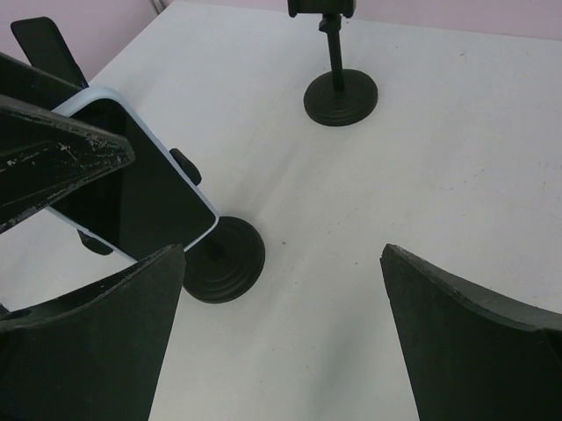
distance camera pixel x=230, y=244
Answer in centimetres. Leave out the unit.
42.3
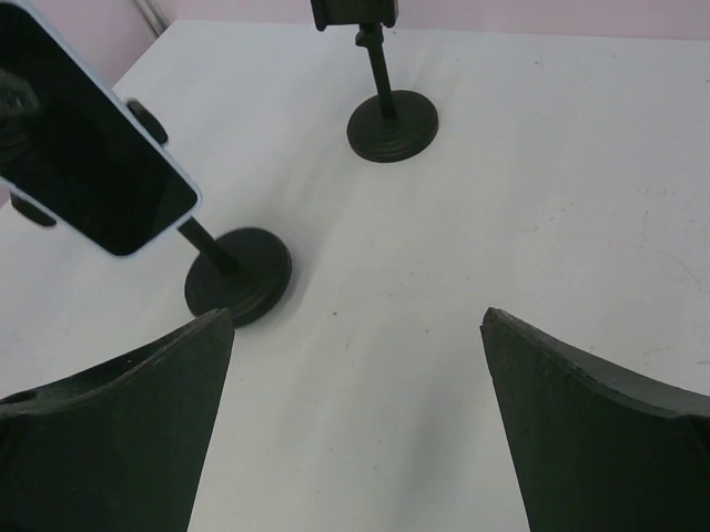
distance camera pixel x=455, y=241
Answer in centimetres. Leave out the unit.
43.6
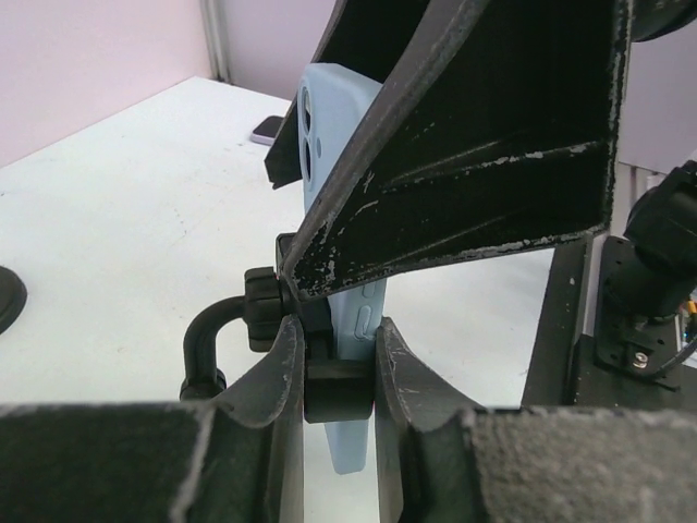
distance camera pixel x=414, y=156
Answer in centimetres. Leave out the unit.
9.8
